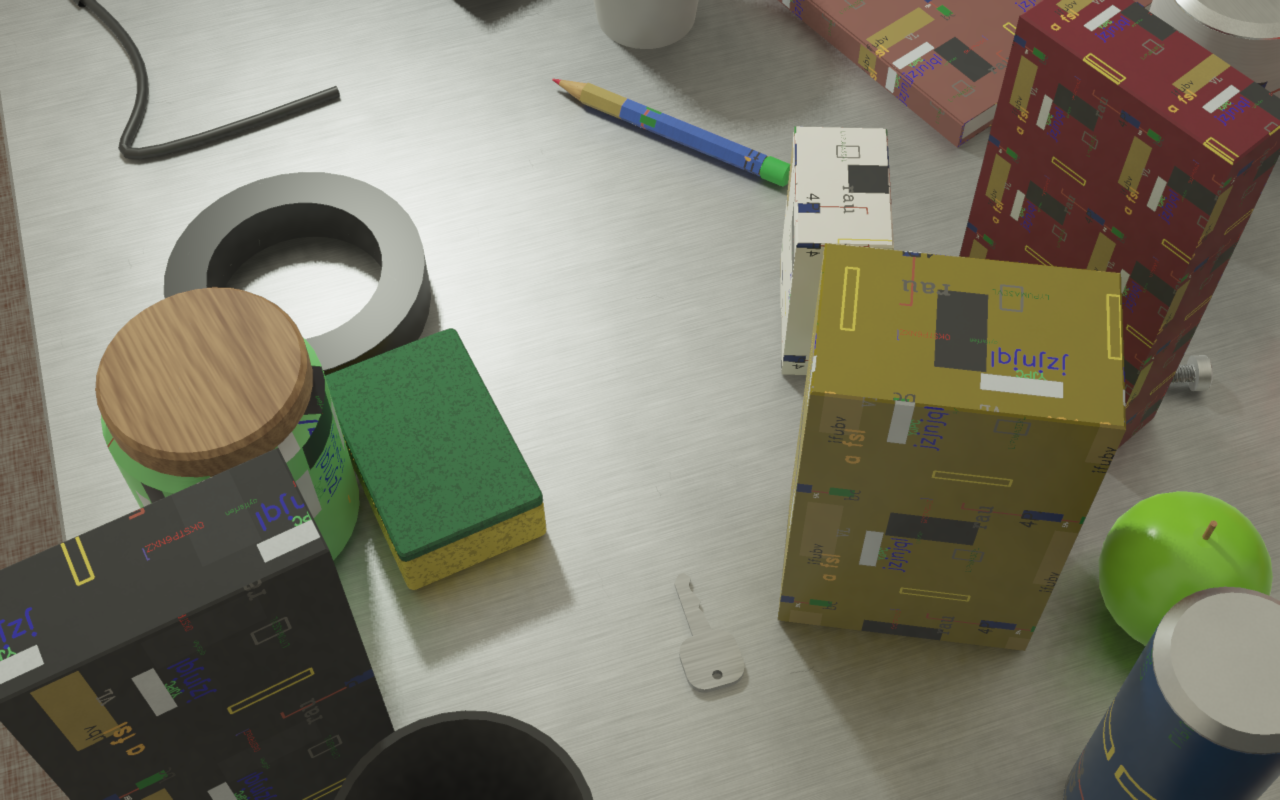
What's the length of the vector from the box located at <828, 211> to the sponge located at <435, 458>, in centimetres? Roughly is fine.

18 cm.

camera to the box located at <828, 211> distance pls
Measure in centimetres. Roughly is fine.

62 cm.

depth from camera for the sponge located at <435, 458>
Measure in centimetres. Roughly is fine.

63 cm.

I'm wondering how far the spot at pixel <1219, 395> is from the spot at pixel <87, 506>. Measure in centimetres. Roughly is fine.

48 cm.

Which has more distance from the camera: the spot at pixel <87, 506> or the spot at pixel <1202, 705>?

The spot at pixel <87, 506>.

